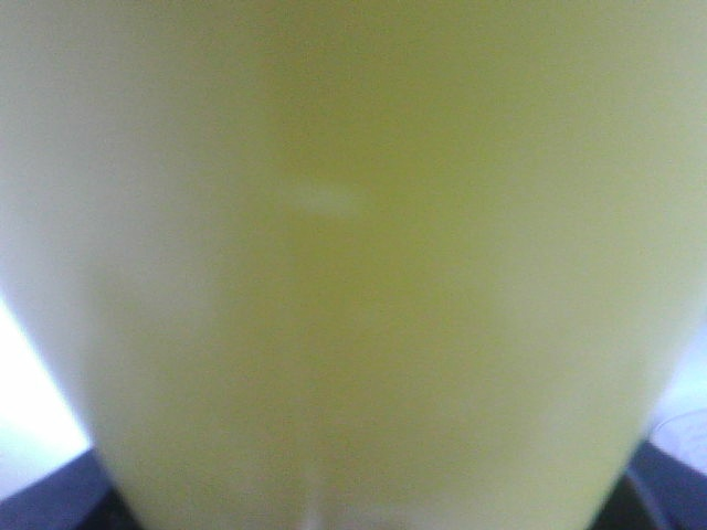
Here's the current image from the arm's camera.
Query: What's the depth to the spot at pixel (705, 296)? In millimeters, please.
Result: 104
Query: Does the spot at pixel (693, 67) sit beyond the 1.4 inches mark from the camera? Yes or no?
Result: Yes.
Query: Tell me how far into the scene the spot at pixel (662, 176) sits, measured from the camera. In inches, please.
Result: 2.4
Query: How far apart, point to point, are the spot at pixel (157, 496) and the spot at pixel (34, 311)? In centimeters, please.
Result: 2.5
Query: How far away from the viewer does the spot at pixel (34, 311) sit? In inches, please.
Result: 2.5
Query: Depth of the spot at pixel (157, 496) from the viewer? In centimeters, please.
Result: 6.3
